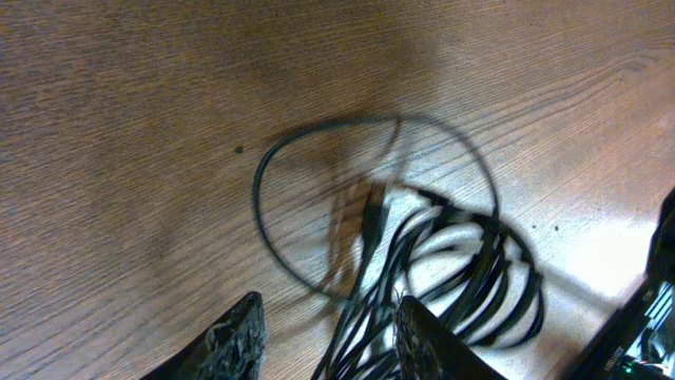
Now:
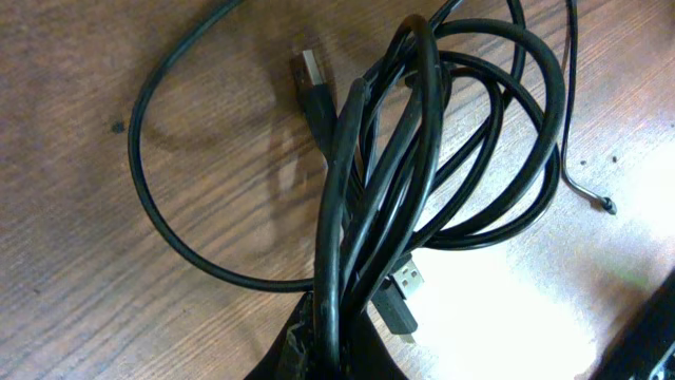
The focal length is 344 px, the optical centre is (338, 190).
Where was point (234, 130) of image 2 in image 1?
[307, 163]
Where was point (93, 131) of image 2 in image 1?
[224, 149]
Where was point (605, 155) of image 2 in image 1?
[550, 224]
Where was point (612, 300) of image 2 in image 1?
[552, 347]
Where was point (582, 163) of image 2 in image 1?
[533, 226]
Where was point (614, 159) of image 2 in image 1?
[556, 228]
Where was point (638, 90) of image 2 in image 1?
[574, 178]
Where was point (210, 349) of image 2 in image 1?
hidden
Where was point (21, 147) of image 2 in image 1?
[181, 153]
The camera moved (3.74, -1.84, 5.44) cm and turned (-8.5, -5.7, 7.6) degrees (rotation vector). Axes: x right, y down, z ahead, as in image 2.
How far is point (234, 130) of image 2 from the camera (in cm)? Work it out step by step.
Same point in image 1: (307, 163)
Lens distortion: small
With the camera's turn undone = (307, 163) rotated by (8.5, 5.7, -7.6) degrees = (334, 113)
Shift in x = 334 - 234 = 100 px
Pixels from centre = 334 - 338 = -4 px
Depth = (focal length * move right - pixels from centre * move ahead) / shift = (344 * 3.74 - (-4) * 5.44) / 100 = (1286.56 - (-21.76)) / 100 = 1308.32 / 100 = 13.1 cm
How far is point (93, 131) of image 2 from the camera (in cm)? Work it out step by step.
Same point in image 1: (224, 149)
Lens distortion: small
With the camera's turn undone = (224, 149) rotated by (8.5, 5.7, -7.6) degrees = (251, 111)
Shift in x = 251 - 93 = 158 px
Pixels from centre = 251 - 338 = -87 px
Depth = (focal length * move right - pixels from centre * move ahead) / shift = (344 * 3.74 - (-87) * 5.44) / 158 = (1286.56 - (-473.28)) / 158 = 1759.84 / 158 = 11.1 cm
